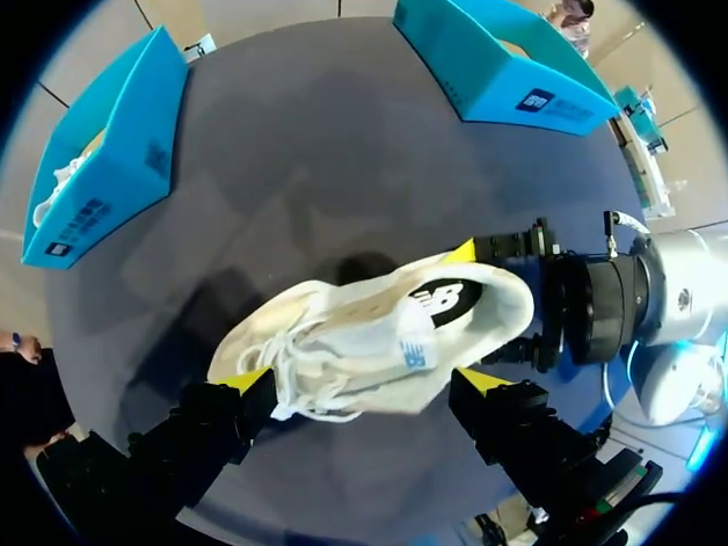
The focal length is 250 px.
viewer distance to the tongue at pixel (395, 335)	14.9 cm.
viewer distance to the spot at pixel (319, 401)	14.5 cm.
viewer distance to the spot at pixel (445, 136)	27.3 cm.
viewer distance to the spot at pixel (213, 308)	23.5 cm.
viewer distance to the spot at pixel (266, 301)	24.1 cm.
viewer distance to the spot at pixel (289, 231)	24.8 cm.
